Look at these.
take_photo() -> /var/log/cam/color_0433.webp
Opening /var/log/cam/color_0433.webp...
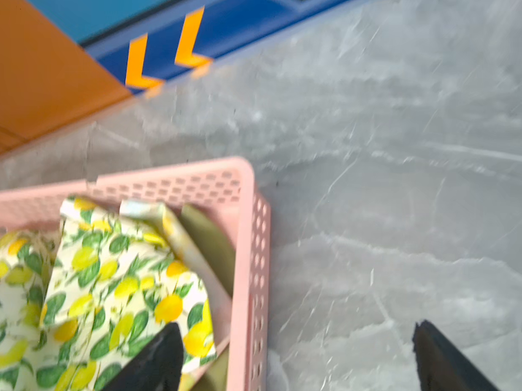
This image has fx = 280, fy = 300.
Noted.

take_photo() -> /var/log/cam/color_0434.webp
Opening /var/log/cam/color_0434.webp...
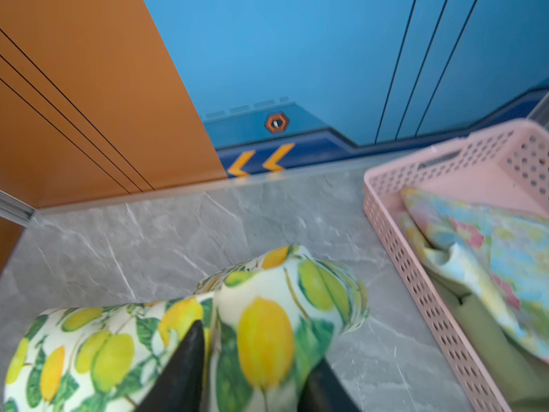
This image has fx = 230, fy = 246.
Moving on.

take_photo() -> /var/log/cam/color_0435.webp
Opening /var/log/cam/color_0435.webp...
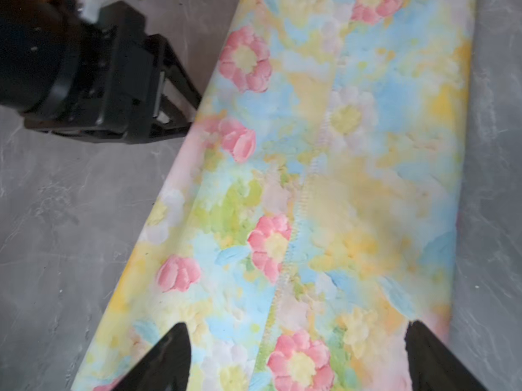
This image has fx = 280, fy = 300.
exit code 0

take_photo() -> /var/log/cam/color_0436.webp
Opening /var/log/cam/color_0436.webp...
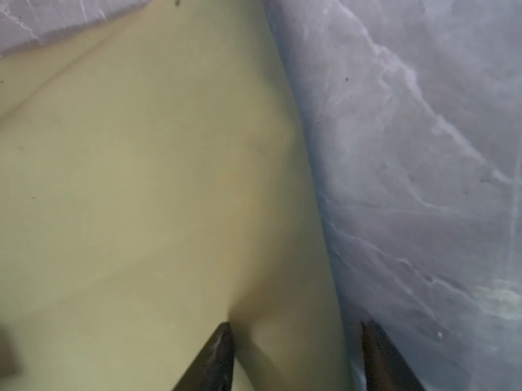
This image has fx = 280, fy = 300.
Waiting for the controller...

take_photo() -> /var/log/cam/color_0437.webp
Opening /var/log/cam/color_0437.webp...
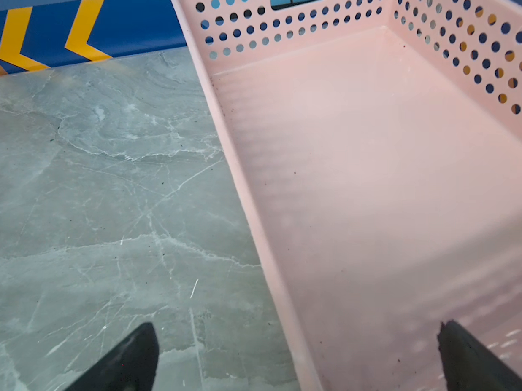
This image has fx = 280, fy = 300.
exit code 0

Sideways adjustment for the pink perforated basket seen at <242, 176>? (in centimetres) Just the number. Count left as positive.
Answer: 2.9
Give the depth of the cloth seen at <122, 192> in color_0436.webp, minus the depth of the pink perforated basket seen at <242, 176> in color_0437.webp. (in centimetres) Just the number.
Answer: -3.7
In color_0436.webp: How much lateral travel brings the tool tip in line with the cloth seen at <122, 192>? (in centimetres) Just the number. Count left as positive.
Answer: 6.7
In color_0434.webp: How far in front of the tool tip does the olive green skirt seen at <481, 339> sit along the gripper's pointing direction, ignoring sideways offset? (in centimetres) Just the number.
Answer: 8.8
